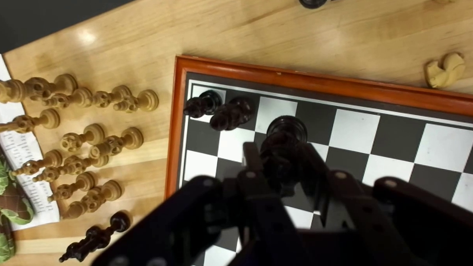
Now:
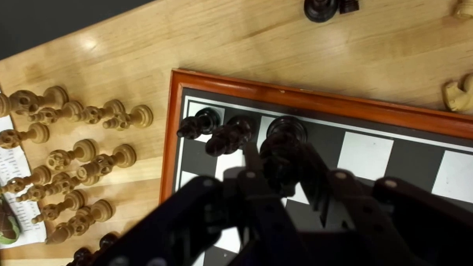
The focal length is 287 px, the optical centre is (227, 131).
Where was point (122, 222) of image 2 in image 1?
[131, 201]
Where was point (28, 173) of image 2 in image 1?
[41, 157]
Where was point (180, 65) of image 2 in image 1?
[183, 51]
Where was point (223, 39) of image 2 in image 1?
[224, 26]
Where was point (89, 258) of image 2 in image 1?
[101, 234]
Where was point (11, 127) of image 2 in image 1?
[23, 113]
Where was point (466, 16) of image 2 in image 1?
[445, 0]
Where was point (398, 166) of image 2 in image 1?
[385, 139]
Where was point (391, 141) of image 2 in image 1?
[378, 116]
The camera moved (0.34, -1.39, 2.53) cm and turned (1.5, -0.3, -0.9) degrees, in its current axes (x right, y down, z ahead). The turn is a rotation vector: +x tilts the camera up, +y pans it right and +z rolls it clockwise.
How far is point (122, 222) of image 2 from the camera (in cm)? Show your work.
In image 1: (131, 201)
Lens distortion: small
Without the rotation = (131, 201) rotated by (-1.5, 0.3, 0.9) degrees = (131, 207)
Shift in y = 207 - 222 = -15 px
Pixels from centre = 207 - 131 = 76 px
Depth = (focal length * move down - pixels from centre * move ahead) / shift = (287 * (-1.39) - 76 * 2.53) / (-15) = (-398.93 - 192.28) / (-15) = -591.21 / (-15) = 39.4 cm
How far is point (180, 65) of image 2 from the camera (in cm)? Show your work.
In image 1: (183, 51)
Lens distortion: small
Without the rotation = (183, 51) rotated by (-1.5, 0.3, 0.9) degrees = (186, 58)
Shift in y = 58 - 65 = -7 px, too small to triangulate
Depth by eye ~ 32.6 cm
